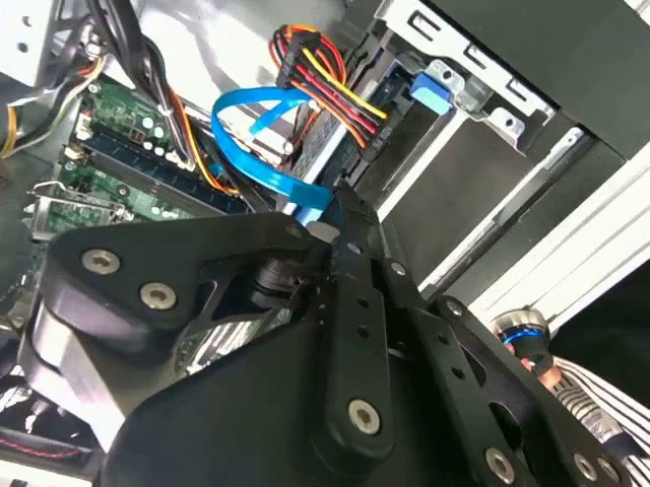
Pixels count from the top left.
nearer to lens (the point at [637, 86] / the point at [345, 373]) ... The point at [345, 373]
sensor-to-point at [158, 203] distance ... 14.0 inches
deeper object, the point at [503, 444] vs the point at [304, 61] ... The point at [304, 61]
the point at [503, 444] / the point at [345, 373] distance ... 1.2 inches
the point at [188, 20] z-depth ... 11.4 inches
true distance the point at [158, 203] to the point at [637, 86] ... 13.2 inches
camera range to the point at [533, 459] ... 3.4 inches
